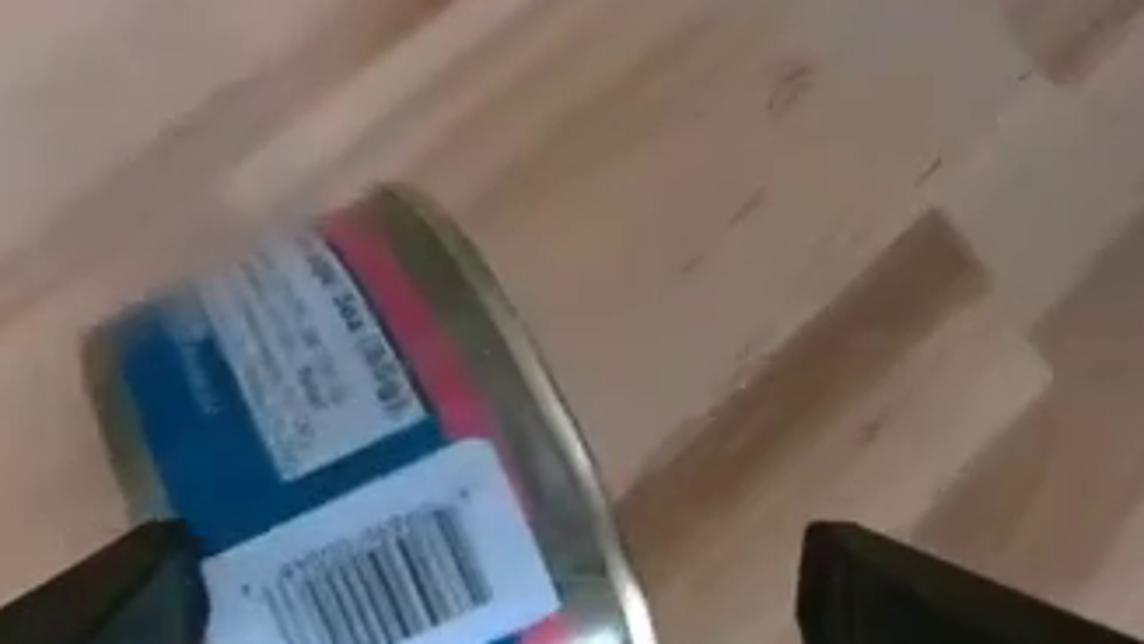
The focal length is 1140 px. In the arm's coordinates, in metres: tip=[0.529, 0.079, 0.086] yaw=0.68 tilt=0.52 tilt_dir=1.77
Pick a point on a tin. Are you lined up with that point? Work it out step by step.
Tin: pixel (337, 425)
Going straight down, the gripper lands at: (493, 567)
Offset right in the image ≈ -0.015 m
Offset up in the image ≈ 0.015 m
Image right, in the arm's axes = (cos(yaw), sin(yaw)) = (cos(0.68), sin(0.68)) = (0.778, 0.629)
Image up, in the arm's axes = (-sin(yaw), cos(yaw)) = (-0.629, 0.778)
Move = offset right × image right + offset up × image up = -0.015 × (0.778, 0.629) + 0.015 × (-0.629, 0.778) = (-0.021, 0.002) m
New position = tip + move = (0.529, 0.079) + (-0.021, 0.002) = (0.508, 0.081) m
Length of the move = √((-0.021)² + 0.002²) = 0.021 m
Lined up (within 0.02 m)? 0.021 ≥ 0.02, so no
